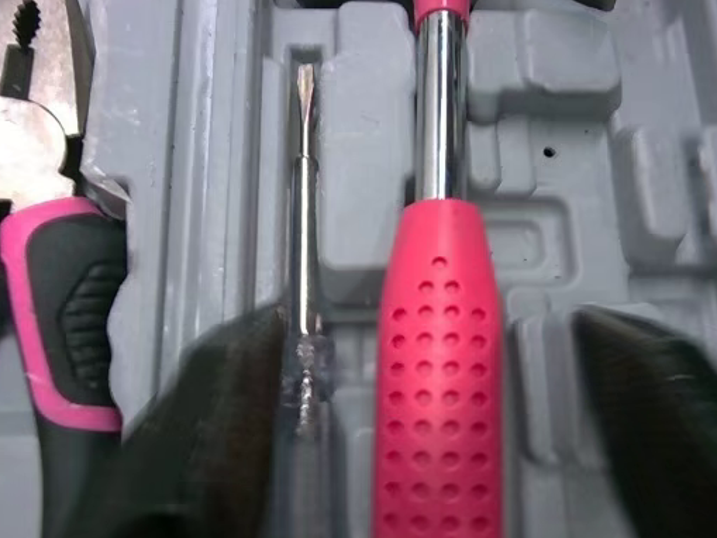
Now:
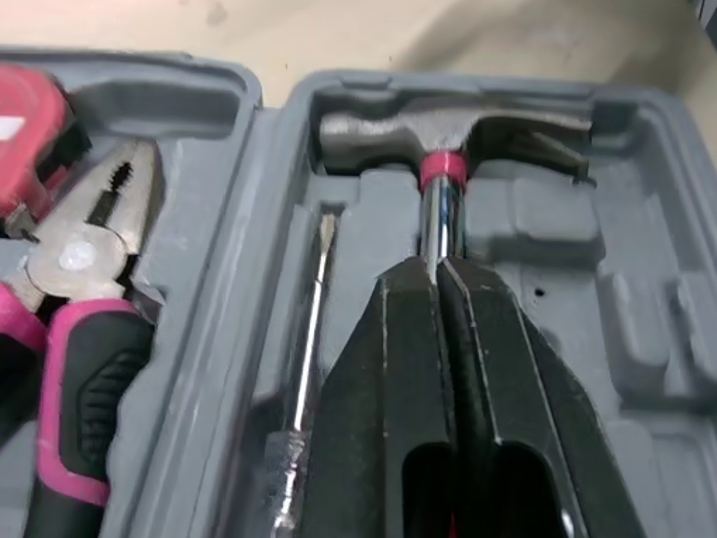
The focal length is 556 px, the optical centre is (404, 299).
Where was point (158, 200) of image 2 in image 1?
[86, 56]
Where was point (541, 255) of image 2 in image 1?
[553, 110]
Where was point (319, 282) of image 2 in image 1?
[305, 157]
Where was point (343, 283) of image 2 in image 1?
[332, 156]
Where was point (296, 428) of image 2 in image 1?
[303, 332]
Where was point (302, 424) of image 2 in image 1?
[308, 327]
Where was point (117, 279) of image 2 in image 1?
[62, 171]
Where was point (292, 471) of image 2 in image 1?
[306, 377]
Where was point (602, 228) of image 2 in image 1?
[621, 74]
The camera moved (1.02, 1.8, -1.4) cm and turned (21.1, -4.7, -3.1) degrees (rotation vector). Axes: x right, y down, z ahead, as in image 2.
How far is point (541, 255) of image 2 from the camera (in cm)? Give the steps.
Match in image 1: (553, 110)
Lens distortion: small
Corrected for the turn = (553, 110) rotated by (-21.1, 4.7, 3.1) degrees = (599, 329)
Shift in y = 329 - 255 = 74 px
Pixels from centre = 329 - 299 = 30 px
Depth = (focal length × move down - pixels from centre × move ahead) / shift = (556 × 1.8 - 30 × (-1.4)) / 74 = (1000.8 - (-42)) / 74 = 1042.8 / 74 = 14.1 cm
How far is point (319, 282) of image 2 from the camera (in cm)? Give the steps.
Match in image 1: (305, 157)
Lens distortion: small
Corrected for the turn = (305, 157) rotated by (-21.1, 4.7, 3.1) degrees = (356, 362)
Shift in y = 362 - 282 = 80 px
Pixels from centre = 362 - 299 = 63 px
Depth = (focal length × move down - pixels from centre × move ahead) / shift = (556 × 1.8 - 63 × (-1.4)) / 80 = (1000.8 - (-88.2)) / 80 = 1089 / 80 = 13.6 cm
